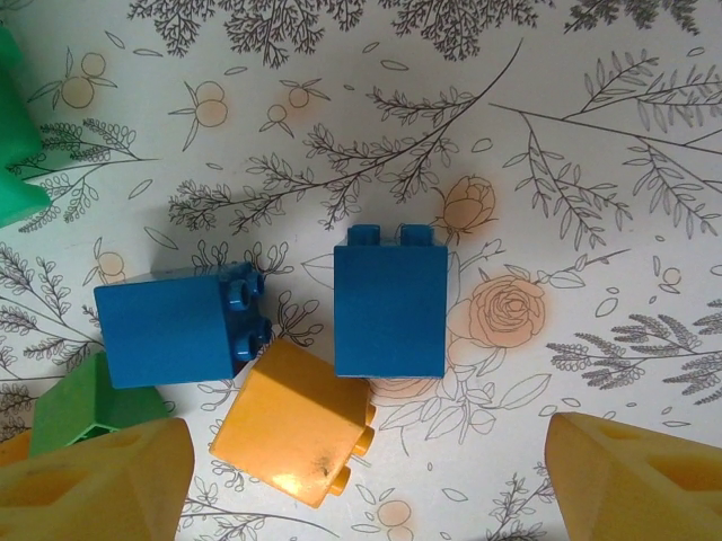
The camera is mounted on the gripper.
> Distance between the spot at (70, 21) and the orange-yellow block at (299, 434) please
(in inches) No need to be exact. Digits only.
6
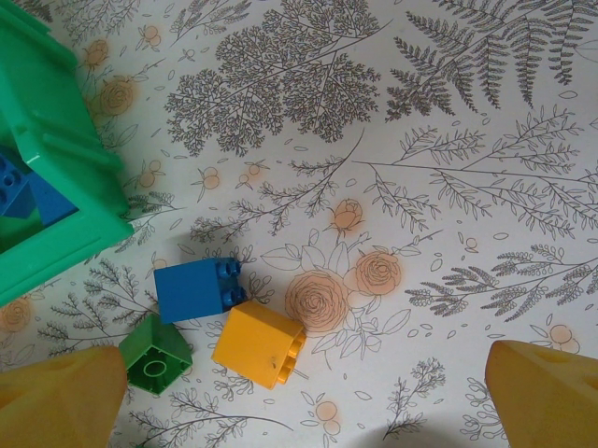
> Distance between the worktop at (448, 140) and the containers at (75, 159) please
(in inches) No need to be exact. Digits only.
9
